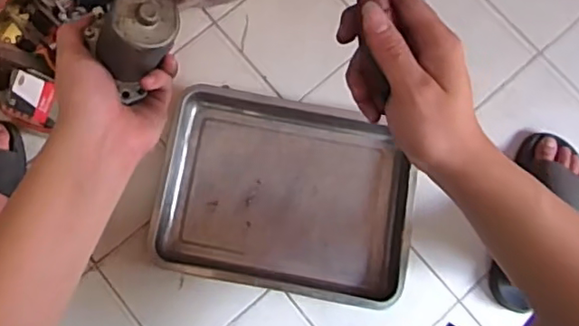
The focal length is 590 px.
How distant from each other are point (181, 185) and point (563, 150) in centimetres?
61.6

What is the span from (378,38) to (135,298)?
0.647 metres

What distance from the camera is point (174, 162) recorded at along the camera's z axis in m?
0.921

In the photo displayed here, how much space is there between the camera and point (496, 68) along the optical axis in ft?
3.459

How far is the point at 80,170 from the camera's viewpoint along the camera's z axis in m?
0.399

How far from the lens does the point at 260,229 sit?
955 mm

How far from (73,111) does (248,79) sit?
1.975 ft

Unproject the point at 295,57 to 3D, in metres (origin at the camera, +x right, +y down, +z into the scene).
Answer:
(0.007, -0.181, 0.999)

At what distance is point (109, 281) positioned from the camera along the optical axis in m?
0.880

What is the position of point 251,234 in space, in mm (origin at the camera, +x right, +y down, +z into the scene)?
(-64, 112, 952)

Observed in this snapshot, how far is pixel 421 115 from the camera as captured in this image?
388 millimetres

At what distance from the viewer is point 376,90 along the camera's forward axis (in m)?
0.430

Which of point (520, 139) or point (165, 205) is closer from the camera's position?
point (165, 205)

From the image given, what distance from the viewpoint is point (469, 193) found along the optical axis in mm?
410

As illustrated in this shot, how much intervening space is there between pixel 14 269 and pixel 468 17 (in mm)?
884

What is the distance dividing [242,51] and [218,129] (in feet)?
0.487

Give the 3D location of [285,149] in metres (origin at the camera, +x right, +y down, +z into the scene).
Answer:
(-0.010, -0.024, 0.971)

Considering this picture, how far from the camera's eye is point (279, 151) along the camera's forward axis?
970mm

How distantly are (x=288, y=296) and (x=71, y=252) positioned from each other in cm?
56.9
